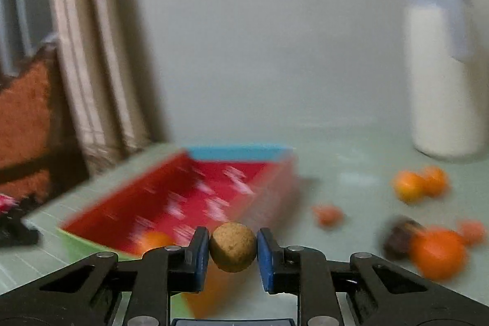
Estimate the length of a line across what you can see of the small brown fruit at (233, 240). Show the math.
True size ≈ 2.0 cm
Opposite edges: (233, 222), (233, 272)
Apparent size = 272 − 222 = 50 px
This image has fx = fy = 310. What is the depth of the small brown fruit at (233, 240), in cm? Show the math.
Distance = focal length × true size ÷ apparent size = 310 × 2.0 ÷ 50 = 12.4 cm
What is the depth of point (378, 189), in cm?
33.6
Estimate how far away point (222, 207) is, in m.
0.37
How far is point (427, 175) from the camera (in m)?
0.28
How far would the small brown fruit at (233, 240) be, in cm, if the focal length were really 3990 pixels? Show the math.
Distance = focal length × true size ÷ apparent size = 3990 × 2.0 ÷ 50 = 159.6 cm
